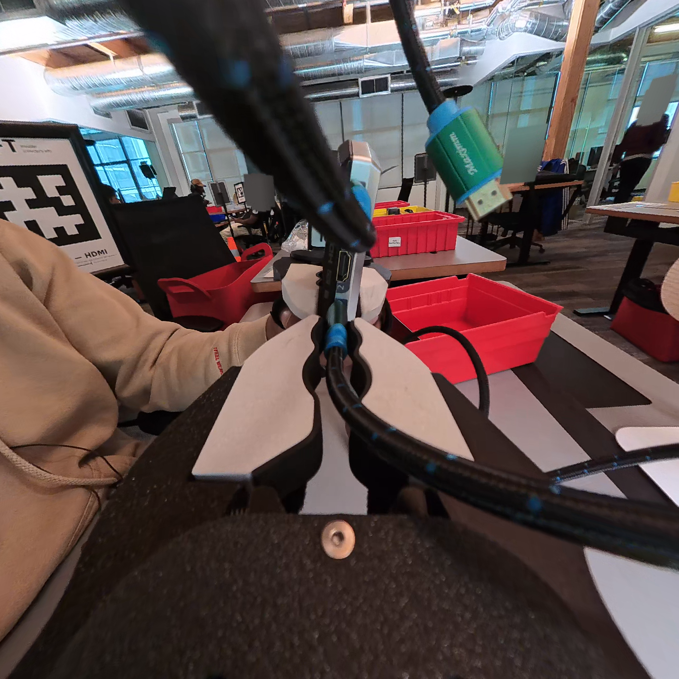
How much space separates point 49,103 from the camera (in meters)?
4.292

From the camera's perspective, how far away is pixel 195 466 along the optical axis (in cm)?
6.4

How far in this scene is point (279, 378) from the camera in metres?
0.090

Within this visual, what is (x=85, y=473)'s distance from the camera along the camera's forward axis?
0.324m

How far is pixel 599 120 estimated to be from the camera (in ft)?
14.864

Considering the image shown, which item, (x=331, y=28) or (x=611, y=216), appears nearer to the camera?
(x=611, y=216)

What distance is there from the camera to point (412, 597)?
43 millimetres

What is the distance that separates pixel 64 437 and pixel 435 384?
406 millimetres

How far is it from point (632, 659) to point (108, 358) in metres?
0.460

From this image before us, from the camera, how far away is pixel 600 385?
1.366 ft

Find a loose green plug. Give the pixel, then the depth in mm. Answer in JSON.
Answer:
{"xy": [467, 166], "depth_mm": 104}

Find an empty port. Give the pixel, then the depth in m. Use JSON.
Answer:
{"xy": [344, 265], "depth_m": 0.135}

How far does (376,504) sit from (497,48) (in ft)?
22.201

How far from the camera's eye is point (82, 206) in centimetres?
63.2

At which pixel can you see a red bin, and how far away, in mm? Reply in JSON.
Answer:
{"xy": [469, 315], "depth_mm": 618}

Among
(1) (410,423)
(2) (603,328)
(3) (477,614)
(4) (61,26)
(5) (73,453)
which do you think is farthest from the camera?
(4) (61,26)

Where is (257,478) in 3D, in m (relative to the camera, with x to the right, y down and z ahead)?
(-0.018, 0.031, 0.063)

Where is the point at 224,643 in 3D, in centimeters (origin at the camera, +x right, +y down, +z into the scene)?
(-1.6, 4.1, 3.9)

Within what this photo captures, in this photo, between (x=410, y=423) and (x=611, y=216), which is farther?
(x=611, y=216)
